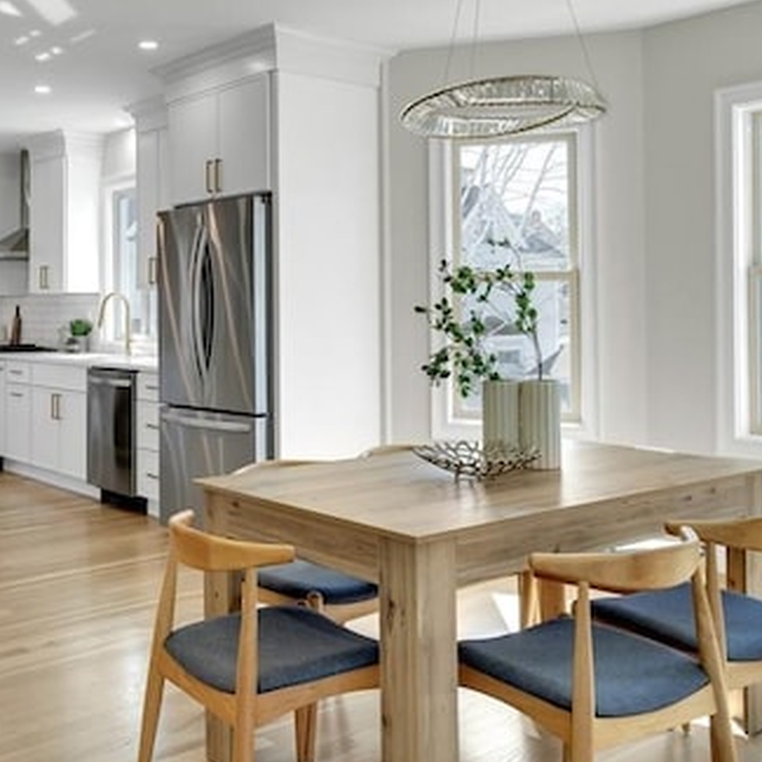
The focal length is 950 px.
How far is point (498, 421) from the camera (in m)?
2.89
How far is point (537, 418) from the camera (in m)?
2.89
